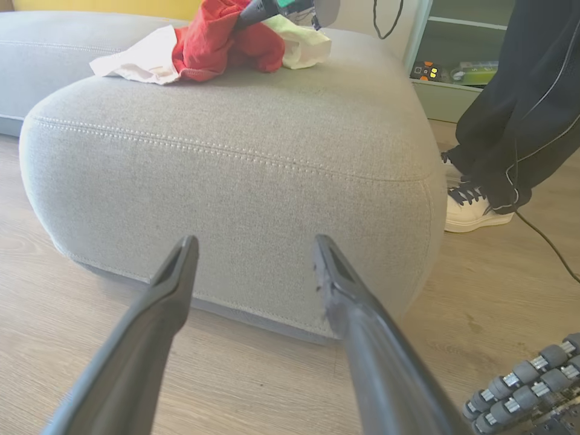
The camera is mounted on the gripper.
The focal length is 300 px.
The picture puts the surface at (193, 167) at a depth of 0.307m.
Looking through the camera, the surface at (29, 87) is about 0.739m away.
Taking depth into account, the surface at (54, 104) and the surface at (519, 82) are 0.882m apart.
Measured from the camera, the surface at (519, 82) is 0.666m away.
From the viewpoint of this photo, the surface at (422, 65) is 1.437m away.
